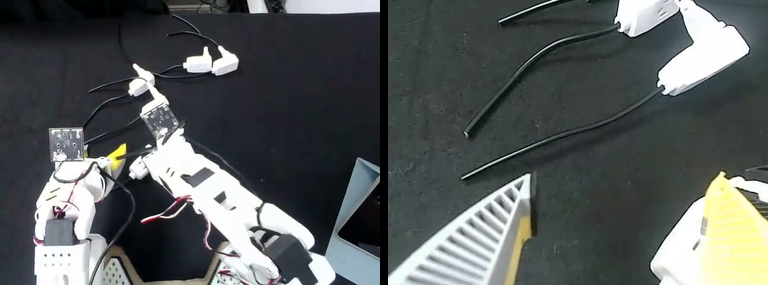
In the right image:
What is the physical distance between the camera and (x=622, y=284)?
199 millimetres

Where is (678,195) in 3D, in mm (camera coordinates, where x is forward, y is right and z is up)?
(221, 54, -29)

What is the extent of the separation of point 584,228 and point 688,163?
0.071 m

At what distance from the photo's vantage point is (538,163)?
8.79 inches

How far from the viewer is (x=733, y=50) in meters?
0.236

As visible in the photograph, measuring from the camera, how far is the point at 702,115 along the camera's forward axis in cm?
24.5

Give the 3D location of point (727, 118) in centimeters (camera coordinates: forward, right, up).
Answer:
(24.5, 9.1, 1.5)

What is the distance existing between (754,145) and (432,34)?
8.59 inches

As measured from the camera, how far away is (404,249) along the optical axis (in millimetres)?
198

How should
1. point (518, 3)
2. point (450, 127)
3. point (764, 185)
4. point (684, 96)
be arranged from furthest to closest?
point (518, 3), point (684, 96), point (450, 127), point (764, 185)

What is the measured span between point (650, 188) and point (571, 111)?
0.215ft

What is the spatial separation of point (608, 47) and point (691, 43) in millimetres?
58

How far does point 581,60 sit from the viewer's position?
0.847 ft

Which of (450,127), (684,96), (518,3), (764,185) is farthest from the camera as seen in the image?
(518,3)

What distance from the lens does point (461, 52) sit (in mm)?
255

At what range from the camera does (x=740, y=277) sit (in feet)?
0.275

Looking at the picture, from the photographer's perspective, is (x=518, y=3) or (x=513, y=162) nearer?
(x=513, y=162)

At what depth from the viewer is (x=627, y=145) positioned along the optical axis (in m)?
0.232

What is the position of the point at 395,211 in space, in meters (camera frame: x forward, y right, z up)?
(0.206, -0.096, -0.037)

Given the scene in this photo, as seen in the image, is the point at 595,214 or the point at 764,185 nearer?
the point at 764,185

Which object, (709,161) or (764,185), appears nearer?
(764,185)

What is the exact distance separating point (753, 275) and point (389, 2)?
0.284 m

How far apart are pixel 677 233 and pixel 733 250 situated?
0.108 m
